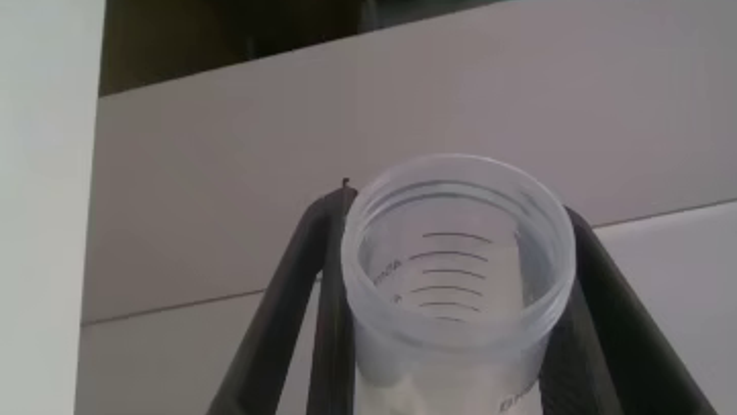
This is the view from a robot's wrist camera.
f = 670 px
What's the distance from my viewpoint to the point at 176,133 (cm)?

Approx. 118 cm.

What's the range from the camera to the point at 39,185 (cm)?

Approx. 37 cm.

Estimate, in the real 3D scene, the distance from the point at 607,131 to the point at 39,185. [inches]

Approx. 37 in.

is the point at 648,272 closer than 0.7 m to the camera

No.

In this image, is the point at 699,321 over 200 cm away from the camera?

No.

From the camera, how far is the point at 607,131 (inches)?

Approx. 44 in.

